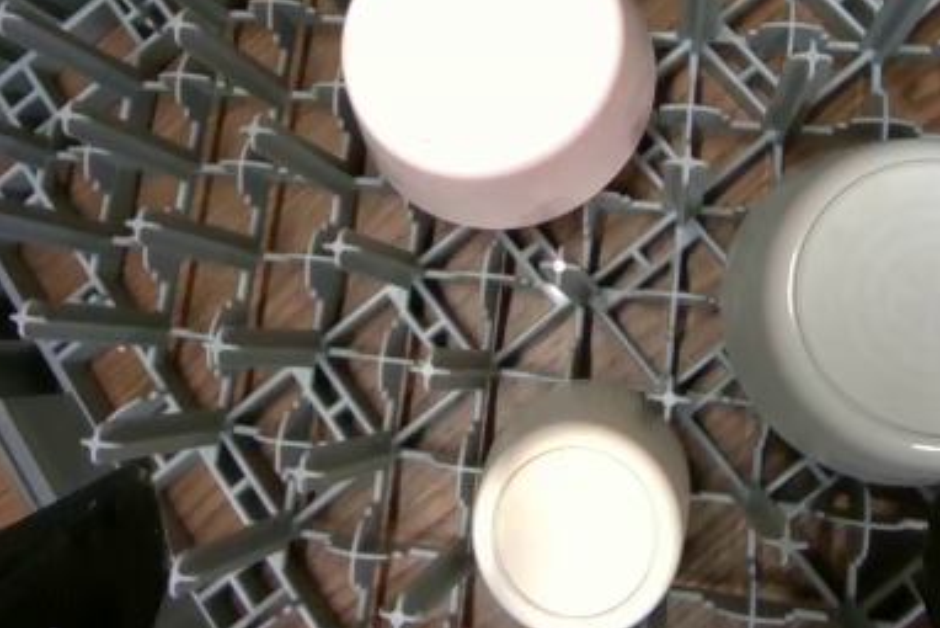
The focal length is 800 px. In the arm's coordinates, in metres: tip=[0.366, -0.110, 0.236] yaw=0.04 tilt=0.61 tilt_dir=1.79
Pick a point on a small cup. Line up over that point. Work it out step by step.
Small cup: pixel (584, 491)
Where the gripper would land: (600, 427)
Offset right in the image ≈ -0.004 m
Offset up in the image ≈ -0.018 m
Image right, in the arm's axes = (cos(yaw), sin(yaw)) = (cos(0.04), sin(0.04)) = (0.999, 0.040)
Image up, in the arm's axes = (-sin(yaw), cos(yaw)) = (-0.040, 0.999)
Move = offset right * image right + offset up * image up = -0.004 * (0.999, 0.040) + (-0.018) * (-0.040, 0.999) = (-0.003, -0.018) m
Goal = tip + move = (0.366, -0.110) + (-0.003, -0.018) = (0.363, -0.128) m
Distance to move = sqrt((-0.003)^2 + (-0.018)^2) = 0.018 m
Lined up to begin with (within 0.02 m)? 0.018 < 0.02, so yes
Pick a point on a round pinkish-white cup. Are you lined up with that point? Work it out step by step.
Round pinkish-white cup: pixel (495, 50)
Where the gripper would land: (600, 427)
Offset right in the image ≈ -0.035 m
Offset up in the image ≈ 0.120 m
Image right, in the arm's axes = (cos(yaw), sin(yaw)) = (cos(0.04), sin(0.04)) = (0.999, 0.040)
Image up, in the arm's axes = (-sin(yaw), cos(yaw)) = (-0.040, 0.999)
Move = offset right * image right + offset up * image up = -0.035 * (0.999, 0.040) + 0.120 * (-0.040, 0.999) = (-0.040, 0.118) m
Goal = tip + move = (0.366, -0.110) + (-0.040, 0.118) = (0.326, 0.008) m
Distance to move = sqrt((-0.040)^2 + 0.118^2) = 0.125 m
Lined up (within 0.02 m)? 0.125 >= 0.02, so no
